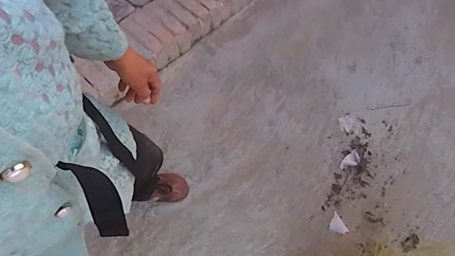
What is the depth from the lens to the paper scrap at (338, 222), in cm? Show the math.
Edges: (334, 211), (348, 232)
Physical size parallel to the image plane: about 8.2 cm
Size in pixels = sqrt((348 - 334)^2 + (232 - 211)^2) = 25 px
Focal length: about 350 px
Depth = focal length * physical size / size in pixels = 350 * 8.2 / 25 = 114.8 cm
